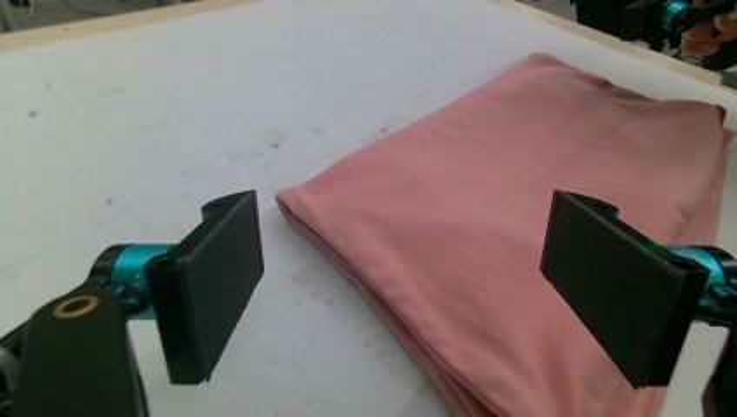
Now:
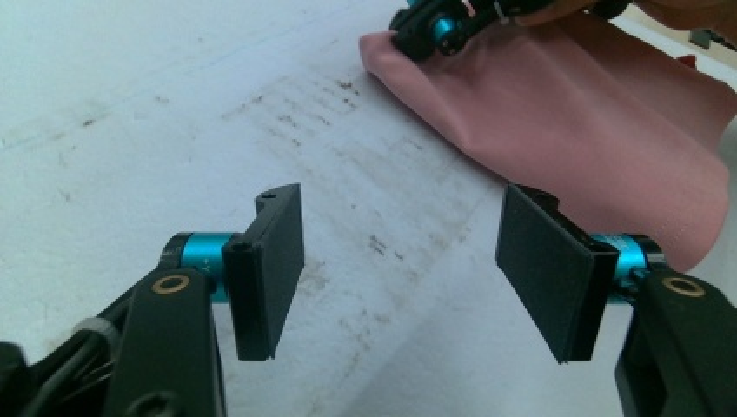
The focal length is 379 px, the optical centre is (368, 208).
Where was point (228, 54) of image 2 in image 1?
[355, 100]
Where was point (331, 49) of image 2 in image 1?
[426, 95]
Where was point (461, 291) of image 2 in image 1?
hidden
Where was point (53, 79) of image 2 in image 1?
[246, 118]
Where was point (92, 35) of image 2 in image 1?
[262, 89]
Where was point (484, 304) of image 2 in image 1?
hidden
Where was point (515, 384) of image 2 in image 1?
hidden
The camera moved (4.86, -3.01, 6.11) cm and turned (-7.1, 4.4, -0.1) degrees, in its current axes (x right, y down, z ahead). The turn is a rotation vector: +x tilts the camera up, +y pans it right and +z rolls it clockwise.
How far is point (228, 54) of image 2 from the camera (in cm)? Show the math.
In image 1: (355, 100)
Lens distortion: small
With the camera's turn undone = (355, 100) rotated by (7.1, -4.4, 0.1) degrees = (325, 46)
Shift in x = 325 - 228 = 97 px
Pixels from centre = 325 - 368 = -43 px
Depth = (focal length * move right - pixels from centre * move ahead) / shift = (379 * 4.86 - (-43) * 6.11) / 97 = (1841.94 - (-262.73)) / 97 = 2104.67 / 97 = 21.7 cm
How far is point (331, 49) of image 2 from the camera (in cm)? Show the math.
In image 1: (426, 95)
Lens distortion: small
With the camera's turn undone = (426, 95) rotated by (7.1, -4.4, 0.1) degrees = (399, 43)
Shift in x = 399 - 331 = 68 px
Pixels from centre = 399 - 368 = 31 px
Depth = (focal length * move right - pixels from centre * move ahead) / shift = (379 * 4.86 - 31 * 6.11) / 68 = (1841.94 - 189.41) / 68 = 1652.53 / 68 = 24.3 cm
